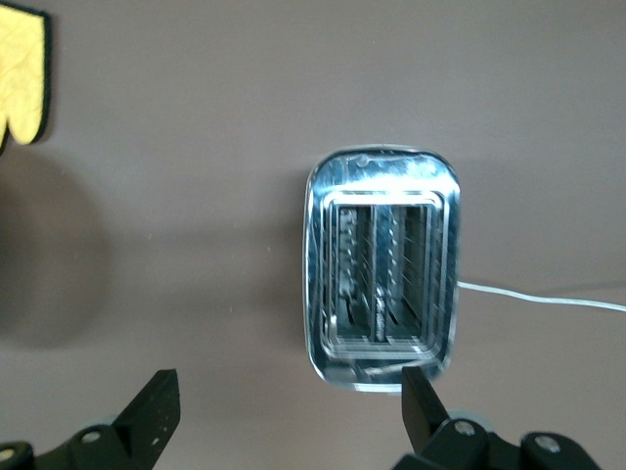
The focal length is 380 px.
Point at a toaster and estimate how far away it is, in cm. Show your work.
Pixel: (382, 264)
Opposite edges: (376, 390), (384, 147)
Size in pixels = √((384 − 376)² + (390 − 147)²) = 243 px
Real size ≈ 24.5 cm
Depth = focal length × real size ÷ size in pixels = 380 × 24.5 ÷ 243 = 38.3 cm
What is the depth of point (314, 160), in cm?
54.1
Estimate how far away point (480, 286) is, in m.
0.56
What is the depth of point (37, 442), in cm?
61.1
